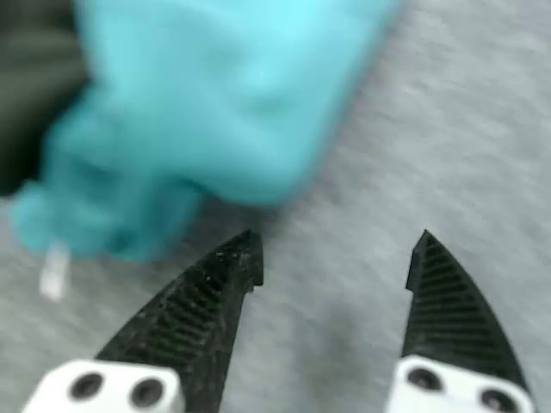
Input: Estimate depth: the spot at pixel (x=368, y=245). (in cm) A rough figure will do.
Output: 17 cm
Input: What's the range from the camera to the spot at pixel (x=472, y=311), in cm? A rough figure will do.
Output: 9 cm
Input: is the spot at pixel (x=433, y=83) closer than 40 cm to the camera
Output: Yes
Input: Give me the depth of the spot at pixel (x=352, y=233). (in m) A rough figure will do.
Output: 0.17 m
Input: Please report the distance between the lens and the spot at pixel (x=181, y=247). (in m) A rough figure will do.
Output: 0.16 m
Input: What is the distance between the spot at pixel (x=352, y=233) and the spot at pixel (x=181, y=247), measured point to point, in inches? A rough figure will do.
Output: 3 in
